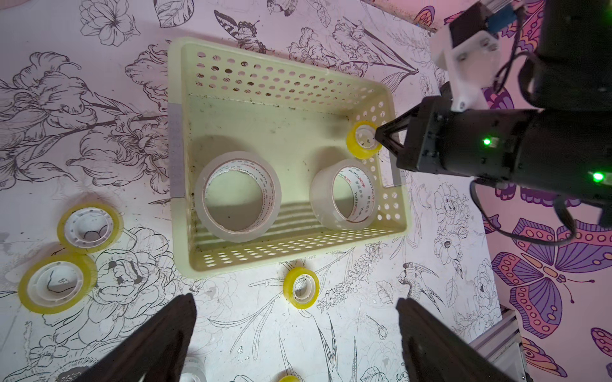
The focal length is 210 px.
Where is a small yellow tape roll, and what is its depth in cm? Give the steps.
Position in the image: (302, 280)
Edges: (284, 279), (318, 296)
Apparent size = sqrt((318 - 284)^2 + (296 - 279)^2) = 38 px
Actual size ≈ 5.3 cm
Depth = focal length * actual size / apparent size = 210 * 5.3 / 38 = 29.3 cm
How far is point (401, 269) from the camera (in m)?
0.399
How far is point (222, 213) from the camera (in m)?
0.272
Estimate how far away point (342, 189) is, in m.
0.358
